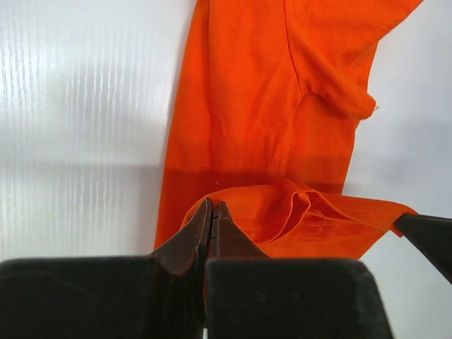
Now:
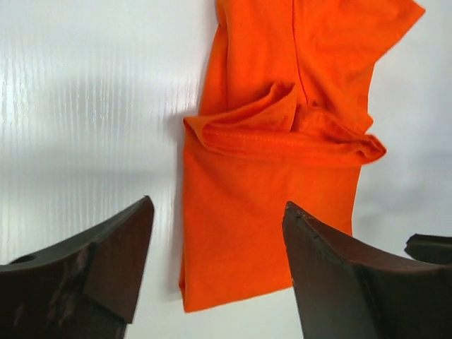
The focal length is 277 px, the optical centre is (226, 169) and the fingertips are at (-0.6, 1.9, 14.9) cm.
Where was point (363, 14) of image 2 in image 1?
out of view
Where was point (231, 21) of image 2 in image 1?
out of view
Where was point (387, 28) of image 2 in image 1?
[392, 4]
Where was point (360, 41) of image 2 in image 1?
[360, 17]
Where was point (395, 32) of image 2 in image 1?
[400, 10]
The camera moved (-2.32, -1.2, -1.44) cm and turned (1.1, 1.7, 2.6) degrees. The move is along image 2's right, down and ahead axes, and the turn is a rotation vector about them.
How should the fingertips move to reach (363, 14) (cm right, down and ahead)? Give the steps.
Same point in image 1: out of view, so can't triangulate
Depth by eye ≈ 26.0 cm
Right of the camera ≈ 13.0 cm
Down from the camera ≈ -14.7 cm
From the fingertips = (right, down, depth) - fingertips = (13.0, -14.7, 26.0) - (-0.6, 1.9, 14.9) = (13.6, -16.6, 11.1) cm
If I closed now, would that point be between the fingertips? no
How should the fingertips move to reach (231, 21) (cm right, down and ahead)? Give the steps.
Same point in image 1: out of view, so can't triangulate
Depth by eye ≈ 20.3 cm
Right of the camera = (x - centre x) × depth / focal length = (231 - 226) × 20.3 / 277 = 0.4 cm
Down from the camera = (y - centre y) × depth / focal length = (21 - 169) × 20.3 / 277 = -10.8 cm
From the fingertips = (right, down, depth) - fingertips = (0.4, -10.8, 20.3) - (-0.6, 1.9, 14.9) = (1.0, -12.7, 5.4) cm
If I closed now, would that point be between the fingertips? no
